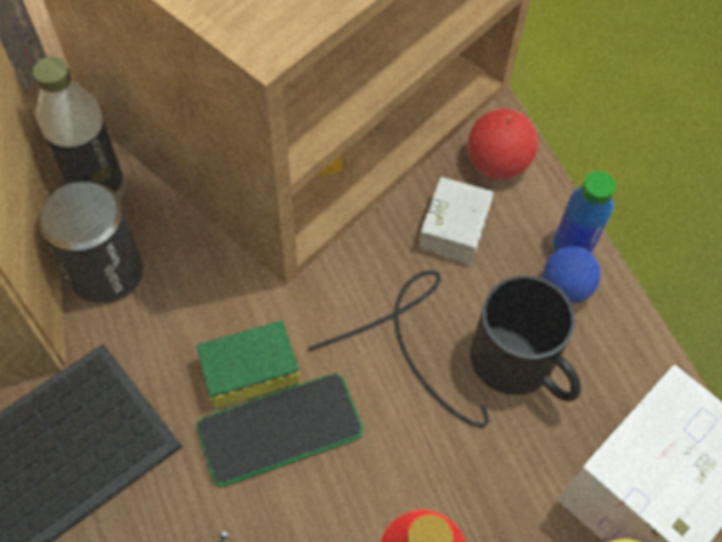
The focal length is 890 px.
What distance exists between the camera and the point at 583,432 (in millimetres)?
832

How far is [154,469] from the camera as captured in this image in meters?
0.81

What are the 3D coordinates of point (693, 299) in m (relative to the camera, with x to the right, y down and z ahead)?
(0.693, 0.060, 1.845)

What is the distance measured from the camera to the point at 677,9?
89.05 inches

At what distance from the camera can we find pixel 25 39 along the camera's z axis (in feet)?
3.25

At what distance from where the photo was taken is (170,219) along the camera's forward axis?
37.04 inches

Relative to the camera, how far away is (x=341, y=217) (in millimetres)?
927

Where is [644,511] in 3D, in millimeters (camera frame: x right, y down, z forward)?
(225, 191, 696)

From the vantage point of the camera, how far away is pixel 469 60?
1.04 metres

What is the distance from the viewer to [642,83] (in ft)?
7.01
